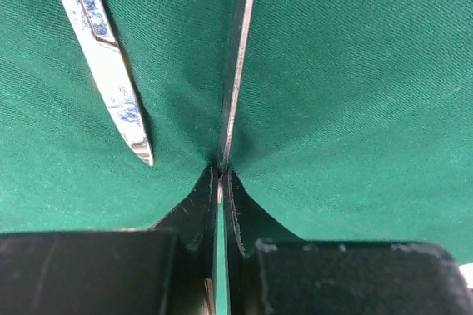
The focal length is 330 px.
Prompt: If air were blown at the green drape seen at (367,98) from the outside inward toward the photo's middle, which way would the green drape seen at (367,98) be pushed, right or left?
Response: Left.

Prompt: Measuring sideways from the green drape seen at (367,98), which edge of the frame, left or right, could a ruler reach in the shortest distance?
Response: Right.

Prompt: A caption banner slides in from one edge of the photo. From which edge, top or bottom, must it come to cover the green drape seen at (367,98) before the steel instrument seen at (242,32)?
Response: Bottom.

